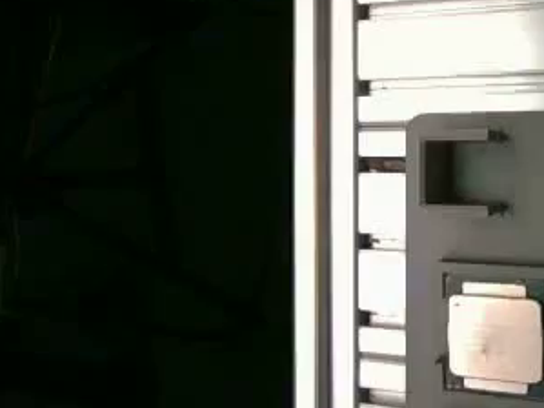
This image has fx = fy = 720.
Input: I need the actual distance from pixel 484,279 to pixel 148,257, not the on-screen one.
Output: That's roughly 128.1 cm.
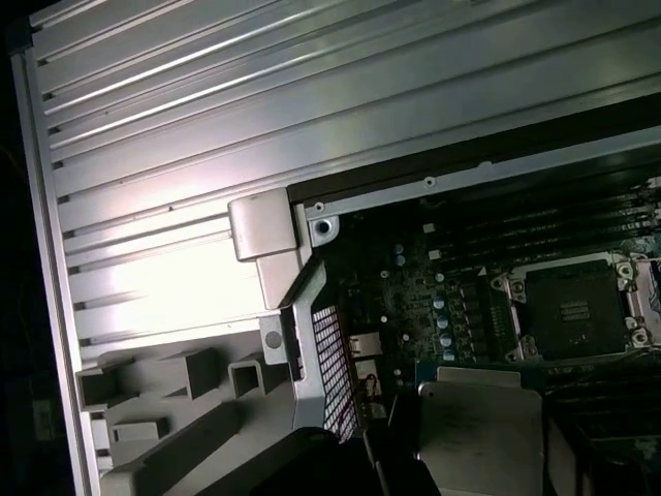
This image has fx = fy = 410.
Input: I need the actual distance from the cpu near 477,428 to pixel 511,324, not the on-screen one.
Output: That's roughly 17.2 cm.
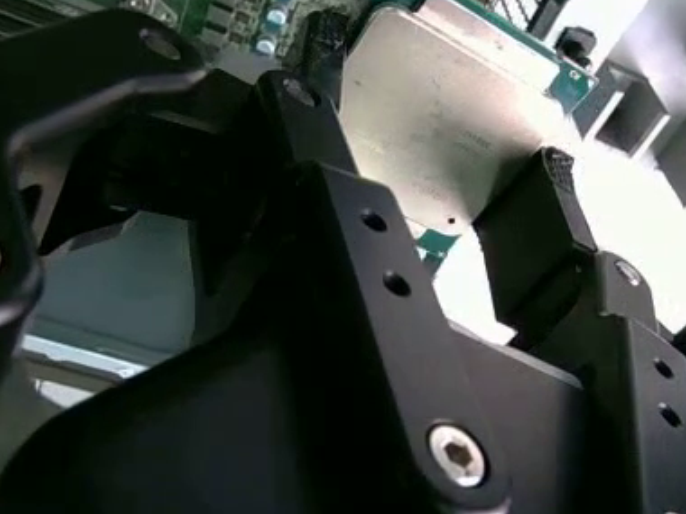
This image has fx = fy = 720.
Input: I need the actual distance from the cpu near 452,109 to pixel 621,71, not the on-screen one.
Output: That's roughly 23.6 cm.
